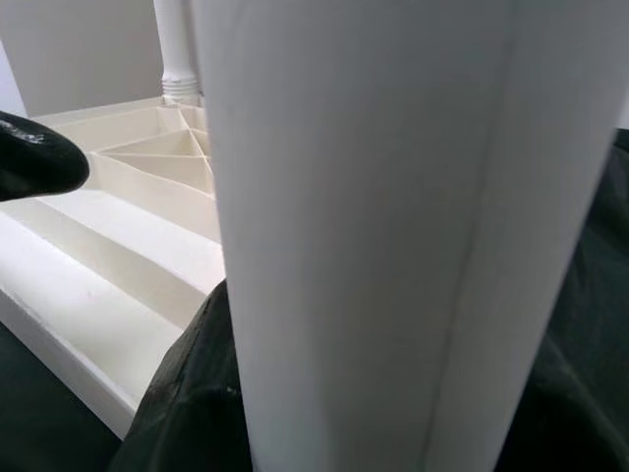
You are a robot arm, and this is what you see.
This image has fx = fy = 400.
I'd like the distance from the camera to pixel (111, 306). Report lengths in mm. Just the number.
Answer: 212
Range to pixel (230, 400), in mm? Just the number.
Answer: 57
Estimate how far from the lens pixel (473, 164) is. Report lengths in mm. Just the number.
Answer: 44
